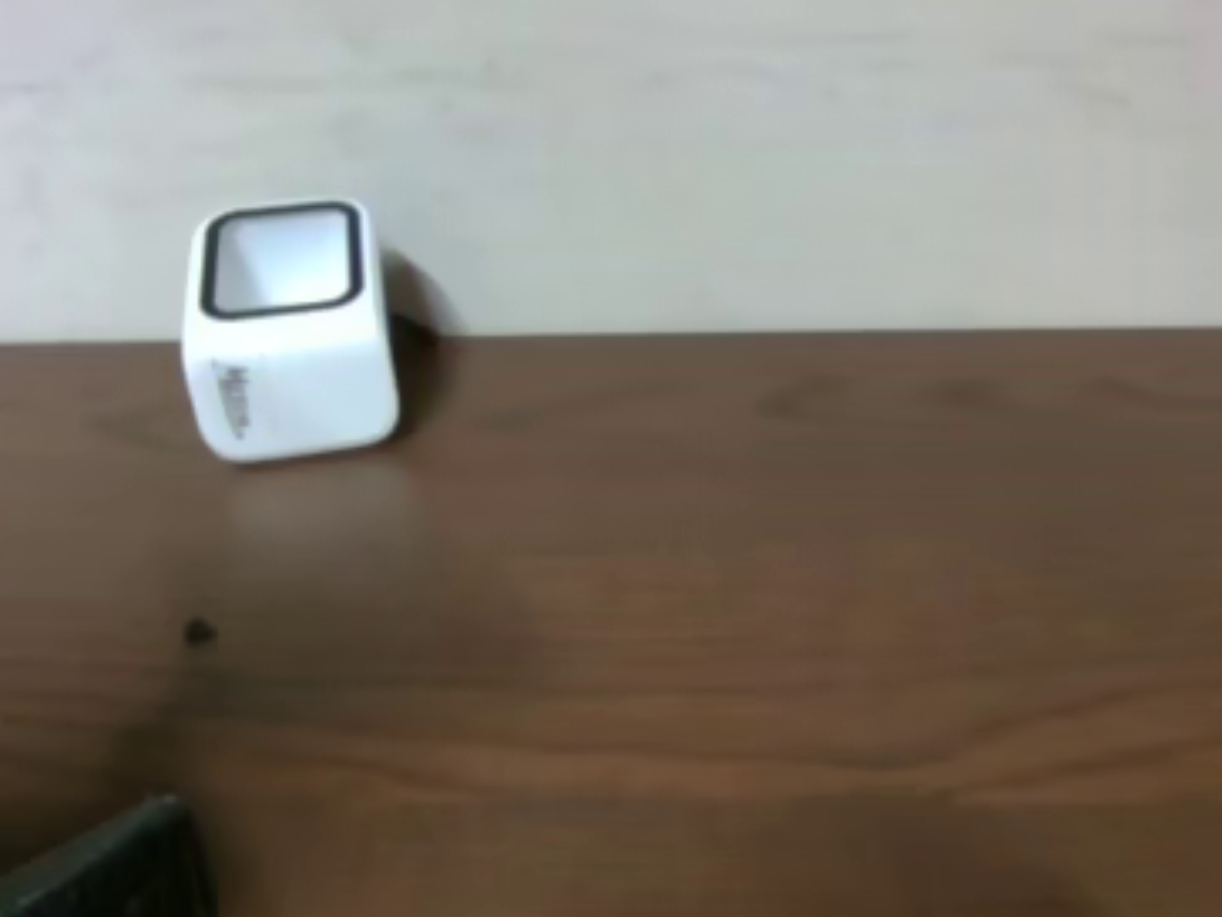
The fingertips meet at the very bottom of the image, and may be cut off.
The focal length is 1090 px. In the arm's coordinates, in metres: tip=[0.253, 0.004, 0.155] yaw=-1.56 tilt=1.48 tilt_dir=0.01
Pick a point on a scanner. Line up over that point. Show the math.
Scanner: pixel (287, 330)
Going straight down, the gripper lands: below the picture
Offset right in the picture ≈ -0.209 m
Offset up in the picture ≈ 0.384 m
Picture right, in the arm's axes = (cos(yaw), sin(yaw)) = (cos(-1.56), sin(-1.56)) = (0.011, -1.000)
Picture up, in the arm's axes = (-sin(yaw), cos(yaw)) = (1.000, 0.011)
Move = offset right · picture right + offset up · picture up = -0.209 · (0.011, -1.000) + 0.384 · (1.000, 0.011) = (0.382, 0.213) m
Goal = tip + move = (0.253, 0.004) + (0.382, 0.213) = (0.635, 0.217) m
Length of the move = √(0.382² + 0.213²) = 0.437 m
Lined up before moving (within 0.02 m)? 0.437 ≥ 0.02, so no
